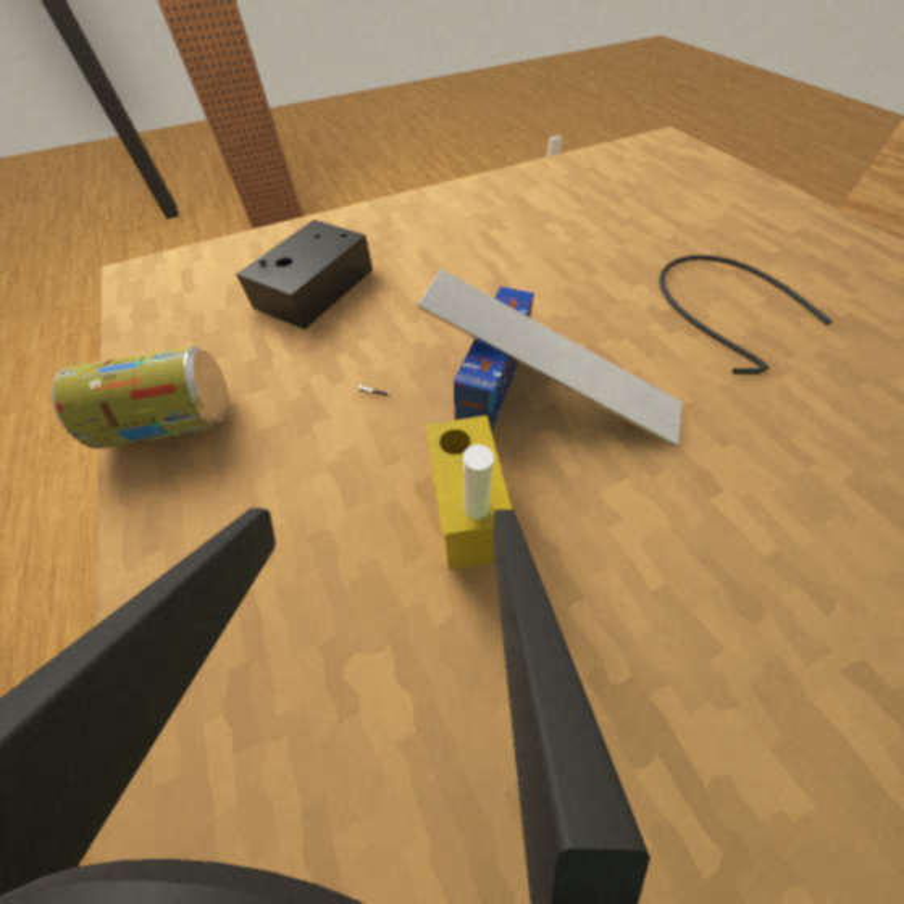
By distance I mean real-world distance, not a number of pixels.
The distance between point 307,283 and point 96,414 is 231 mm.
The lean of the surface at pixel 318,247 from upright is 90°.
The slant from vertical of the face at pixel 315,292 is 0°.
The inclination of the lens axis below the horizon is 56°.
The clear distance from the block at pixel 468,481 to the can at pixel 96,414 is 195 mm.
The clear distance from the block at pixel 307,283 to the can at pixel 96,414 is 104 mm.
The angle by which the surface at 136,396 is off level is 44°.
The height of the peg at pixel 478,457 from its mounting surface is 60 mm.
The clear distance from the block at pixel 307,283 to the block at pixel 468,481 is 244 mm.
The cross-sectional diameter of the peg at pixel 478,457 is 16 mm.
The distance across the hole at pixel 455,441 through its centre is 23 mm.
